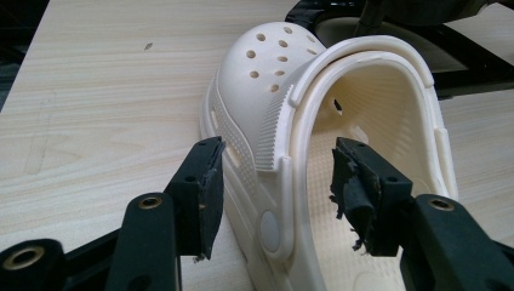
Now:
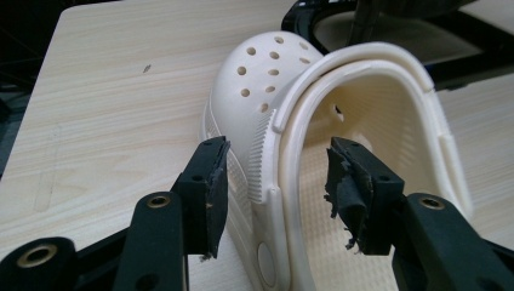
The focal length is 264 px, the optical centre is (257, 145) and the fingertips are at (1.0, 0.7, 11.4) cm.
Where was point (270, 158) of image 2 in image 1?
[284, 129]
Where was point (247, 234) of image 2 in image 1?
[248, 210]
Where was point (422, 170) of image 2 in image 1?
[416, 159]
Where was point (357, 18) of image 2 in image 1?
[363, 18]
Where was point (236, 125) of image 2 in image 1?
[245, 103]
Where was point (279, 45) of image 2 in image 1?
[288, 35]
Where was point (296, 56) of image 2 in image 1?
[304, 46]
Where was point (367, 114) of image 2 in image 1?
[367, 107]
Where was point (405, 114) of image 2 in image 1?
[405, 107]
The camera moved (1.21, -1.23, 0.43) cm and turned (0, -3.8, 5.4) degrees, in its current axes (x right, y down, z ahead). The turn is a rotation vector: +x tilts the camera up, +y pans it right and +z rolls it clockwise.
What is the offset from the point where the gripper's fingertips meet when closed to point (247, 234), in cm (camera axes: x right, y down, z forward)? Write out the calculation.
In image 1: (248, 210)
Lens distortion: small
With the camera's turn undone = (248, 210) rotated by (0, 3.8, -5.4) degrees = (272, 210)
Disparity in x = 272 - 247 = 25 px
Pixels from centre = 272 - 257 = 15 px
Depth = (focal length * move right - pixels from centre * move ahead) / disparity = (264 * 1.21 - 15 * 0.43) / 25 = (319.44 - 6.45) / 25 = 312.99 / 25 = 12.5 cm
Right of the camera = (x - centre x) * depth / focal length = (247 - 257) * 12.5 / 264 = -0.5 cm
Down from the camera = (y - centre y) * depth / focal length = (234 - 145) * 12.5 / 264 = 4.2 cm
From the fingertips = (right, down, depth) - fingertips = (-0.5, 4.2, 12.5) - (1.0, 0.7, 11.4) = (-1.5, 3.5, 1.1) cm
Between the fingers? no
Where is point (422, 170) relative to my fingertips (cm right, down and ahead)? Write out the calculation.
In image 1: (416, 159)
Lens distortion: small
With the camera's turn undone = (416, 159) rotated by (0, 3.8, -5.4) degrees = (442, 143)
Disparity in y = 143 - 170 = -27 px
Pixels from centre = 143 - 145 = -2 px
Depth = (focal length * move down - pixels from centre * move ahead) / disparity = (264 * (-1.23) - (-2) * 0.43) / (-27) = (-324.72 - (-0.86)) / (-27) = -323.86 / (-27) = 12.0 cm
Right of the camera = (x - centre x) * depth / focal length = (422 - 257) * 12.0 / 264 = 7.5 cm
Down from the camera = (y - centre y) * depth / focal length = (170 - 145) * 12.0 / 264 = 1.1 cm
From the fingertips = (right, down, depth) - fingertips = (7.5, 1.1, 12.0) - (1.0, 0.7, 11.4) = (6.5, 0.4, 0.6) cm
Between the fingers? no
